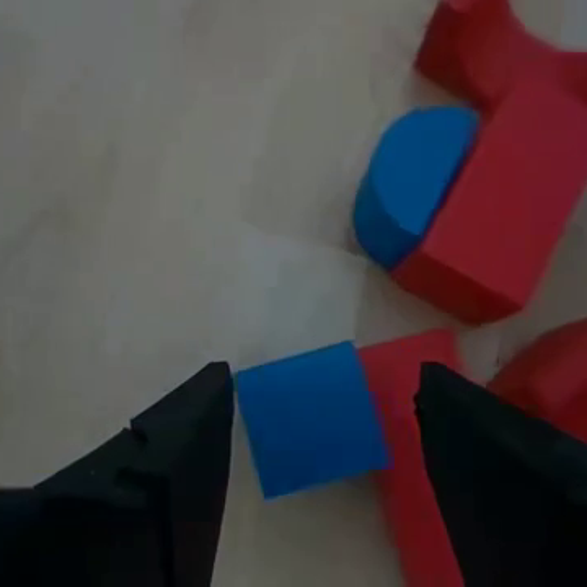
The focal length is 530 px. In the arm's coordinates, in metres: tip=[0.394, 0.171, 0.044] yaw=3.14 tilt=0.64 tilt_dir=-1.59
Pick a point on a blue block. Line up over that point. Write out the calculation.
Blue block: at (310, 418)
Spot straight below the gripper: (310, 393)
Offset right in the image ~ 0.000 m
Offset up in the image ~ -0.006 m
Image right, in the arm's axes = (cos(yaw), sin(yaw)) = (cos(3.14), sin(3.14)) = (-1.000, 0.002)
Image up, in the arm's axes = (-sin(yaw), cos(yaw)) = (-0.002, -1.000)
Move = offset right * image right + offset up * image up = 0.000 * (-1.000, 0.002) + (-0.006) * (-0.002, -1.000) = (0.000, 0.006) m
Target = tip + move = (0.394, 0.171) + (0.000, 0.006) = (0.394, 0.177) m
Distance to move = sqrt(0.000**2 + 0.006**2) = 0.006 m
Already lined up (within 0.02 m)? 0.006 < 0.02, so yes
